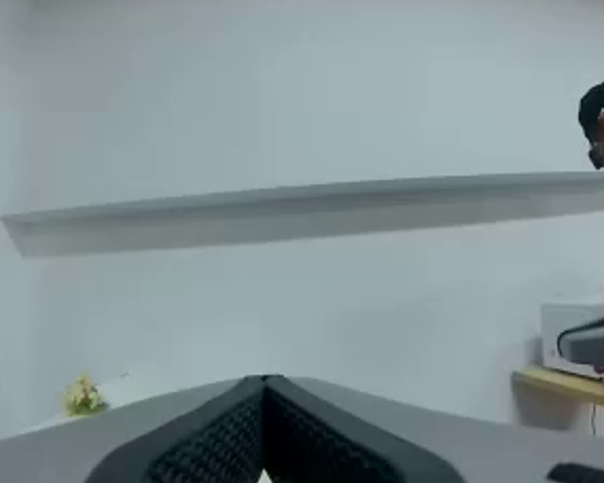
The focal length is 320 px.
Of point (54, 293) and point (535, 193), the camera is farther from point (535, 193).
The 3D distance between point (265, 119) and point (15, 323) comes to 129.1 cm.
The camera sees point (405, 392) at a depth of 113.4 cm.
The z-distance from the camera to point (121, 174) is 101.0 cm.
Looking through the camera, point (265, 119) is about 108.9 cm away.
From point (24, 187) to point (121, 174) it is 44.6 cm.
